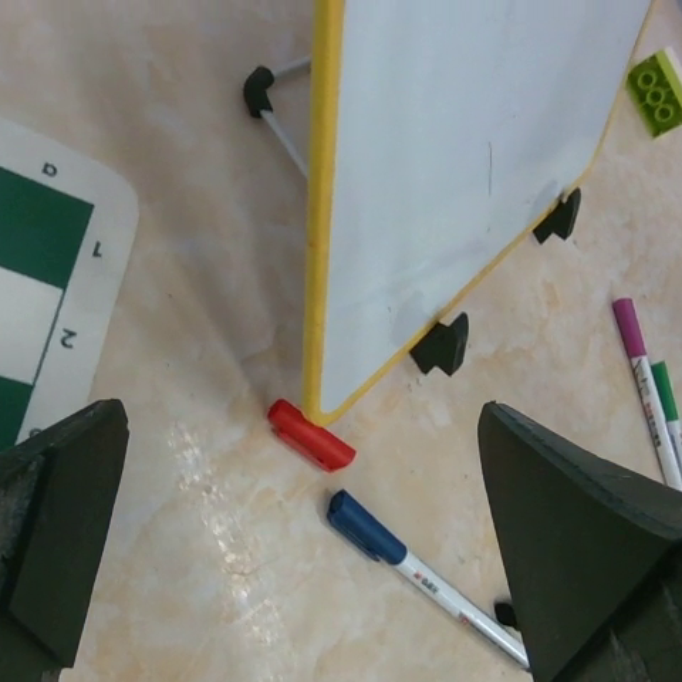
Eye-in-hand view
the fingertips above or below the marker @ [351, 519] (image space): Above.
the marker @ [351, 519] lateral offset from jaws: Right: 23 mm.
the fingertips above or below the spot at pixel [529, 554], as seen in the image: Above.
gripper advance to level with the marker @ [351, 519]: 28 mm.
